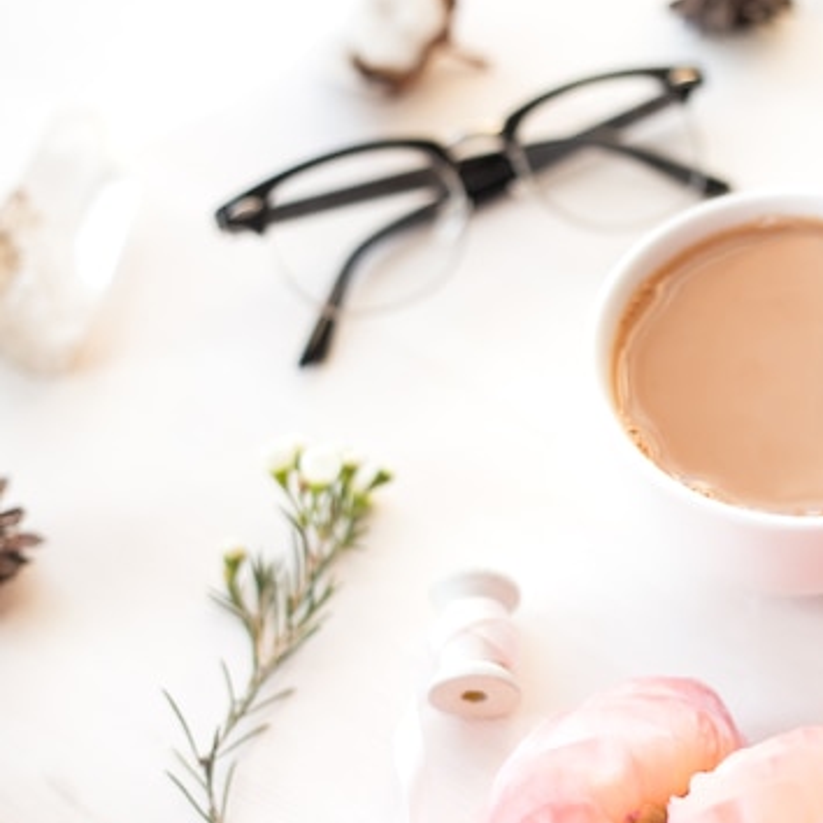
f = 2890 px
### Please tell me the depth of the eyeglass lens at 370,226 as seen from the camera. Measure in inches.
30.4

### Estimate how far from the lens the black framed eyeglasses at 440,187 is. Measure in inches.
30.3

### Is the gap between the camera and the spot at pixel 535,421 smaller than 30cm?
No

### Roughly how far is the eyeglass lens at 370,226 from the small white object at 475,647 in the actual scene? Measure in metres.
0.156

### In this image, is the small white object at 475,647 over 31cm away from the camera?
Yes

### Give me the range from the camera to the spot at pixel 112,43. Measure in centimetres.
83.4

